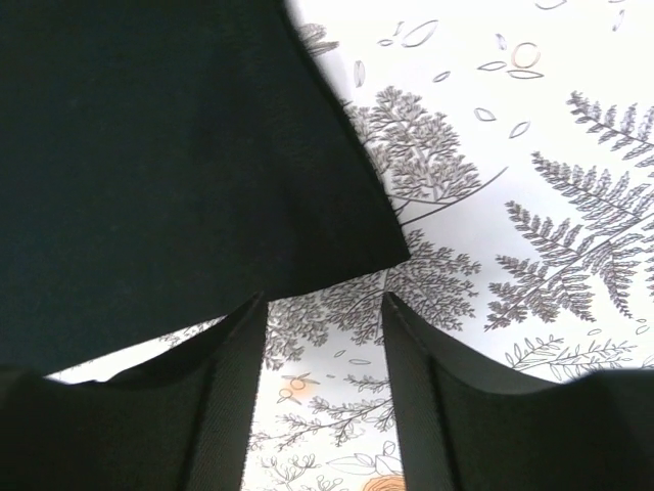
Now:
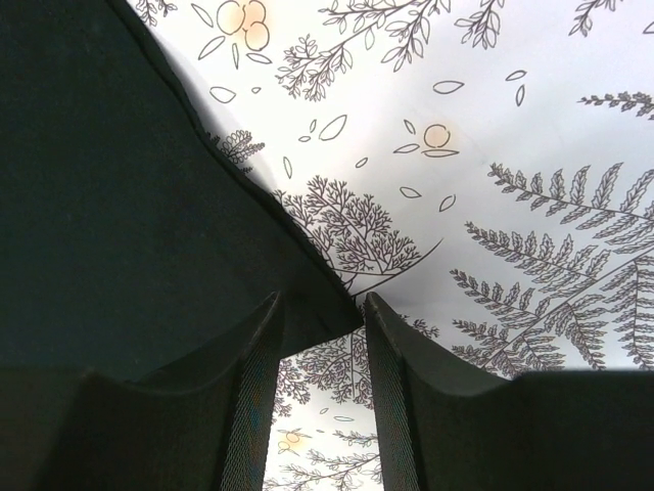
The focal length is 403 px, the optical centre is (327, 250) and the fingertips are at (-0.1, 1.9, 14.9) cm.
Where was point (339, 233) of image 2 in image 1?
[400, 154]
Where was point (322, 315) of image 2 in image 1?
[368, 245]
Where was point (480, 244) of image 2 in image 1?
[542, 176]
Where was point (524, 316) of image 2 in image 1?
[566, 254]
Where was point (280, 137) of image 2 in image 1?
[359, 37]
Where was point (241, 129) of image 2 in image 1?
[315, 22]
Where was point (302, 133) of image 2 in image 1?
[385, 36]
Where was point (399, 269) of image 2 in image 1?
[454, 198]
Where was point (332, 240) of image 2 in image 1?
[391, 162]
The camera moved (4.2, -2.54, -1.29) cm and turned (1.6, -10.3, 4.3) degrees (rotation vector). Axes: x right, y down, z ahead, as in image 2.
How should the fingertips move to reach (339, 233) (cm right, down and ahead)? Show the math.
Match in image 1: (400, 154)
Lens distortion: small
Without the rotation = (400, 154) rotated by (-1.6, 10.3, -4.3) degrees = (470, 153)
Shift in x = 470 - 339 = 131 px
Pixels from centre = 470 - 327 = 143 px
Depth = (focal length × move right - pixels from centre × move ahead) / shift = (403 × 4.2 - 143 × (-1.29)) / 131 = (1692.6 - (-184.47)) / 131 = 1877.07 / 131 = 14.3 cm
Right of the camera = (x - centre x) × depth / focal length = (339 - 327) × 14.3 / 403 = 0.4 cm
Down from the camera = (y - centre y) × depth / focal length = (233 - 250) × 14.3 / 403 = -0.6 cm
Offset = (right, down, depth) - fingertips = (0.4, -0.6, 14.3) - (-0.1, 1.9, 14.9) = (0.5, -2.5, -0.6) cm
Would closing now pinch that exact spot? no
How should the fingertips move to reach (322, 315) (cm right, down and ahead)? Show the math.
Match in image 1: (368, 245)
Lens distortion: small
Without the rotation = (368, 245) rotated by (-1.6, 10.3, -4.3) degrees = (443, 250)
Shift in x = 443 - 322 = 121 px
Pixels from centre = 443 - 327 = 116 px
Depth = (focal length × move right - pixels from centre × move ahead) / shift = (403 × 4.2 - 116 × (-1.29)) / 121 = (1692.6 - (-149.64)) / 121 = 1842.24 / 121 = 15.2 cm
Right of the camera = (x - centre x) × depth / focal length = (322 - 327) × 15.2 / 403 = -0.2 cm
Down from the camera = (y - centre y) × depth / focal length = (315 - 250) × 15.2 / 403 = 2.5 cm
Offset = (right, down, depth) - fingertips = (-0.2, 2.5, 15.2) - (-0.1, 1.9, 14.9) = (-0.1, 0.6, 0.3) cm
Would closing now pinch that exact spot? yes
